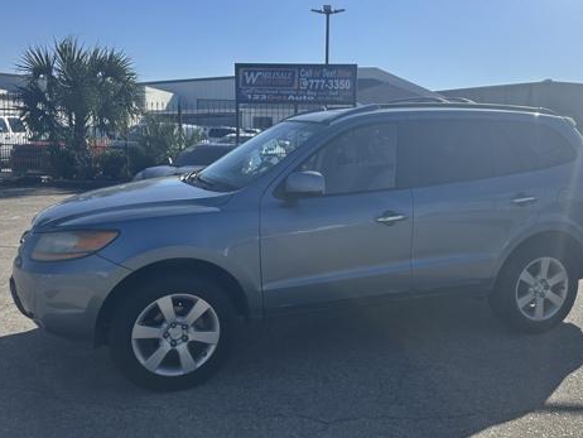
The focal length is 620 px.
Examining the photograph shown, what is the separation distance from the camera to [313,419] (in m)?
3.68

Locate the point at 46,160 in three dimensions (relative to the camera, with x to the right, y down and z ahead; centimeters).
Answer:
(-681, -162, 1756)

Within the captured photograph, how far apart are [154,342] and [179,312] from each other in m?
0.25

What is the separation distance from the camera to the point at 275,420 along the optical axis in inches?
145

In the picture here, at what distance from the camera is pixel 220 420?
12.1 feet

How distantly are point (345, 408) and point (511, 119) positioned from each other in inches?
108

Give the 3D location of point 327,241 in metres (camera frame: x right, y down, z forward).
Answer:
(0.25, 0.16, 4.21)

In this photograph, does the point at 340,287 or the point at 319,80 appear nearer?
the point at 340,287

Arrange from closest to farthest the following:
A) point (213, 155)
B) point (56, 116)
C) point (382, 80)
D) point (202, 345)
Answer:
point (202, 345) → point (213, 155) → point (56, 116) → point (382, 80)

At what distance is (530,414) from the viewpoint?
3.68 metres

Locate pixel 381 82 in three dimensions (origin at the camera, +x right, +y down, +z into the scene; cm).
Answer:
(738, -1114, 4989)

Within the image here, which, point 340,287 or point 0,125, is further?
point 0,125

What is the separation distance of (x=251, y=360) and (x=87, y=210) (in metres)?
1.58

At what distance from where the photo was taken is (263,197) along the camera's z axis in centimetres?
414

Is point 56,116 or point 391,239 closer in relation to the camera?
point 391,239

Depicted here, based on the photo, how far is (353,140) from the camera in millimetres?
4491

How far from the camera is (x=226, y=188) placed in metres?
4.35

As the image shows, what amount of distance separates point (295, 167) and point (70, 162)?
14.1m

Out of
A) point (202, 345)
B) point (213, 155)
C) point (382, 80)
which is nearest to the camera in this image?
point (202, 345)

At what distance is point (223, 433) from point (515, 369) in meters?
2.14

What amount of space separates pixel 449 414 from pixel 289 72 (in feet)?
51.9

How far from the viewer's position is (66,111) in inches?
668

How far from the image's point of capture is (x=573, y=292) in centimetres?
499
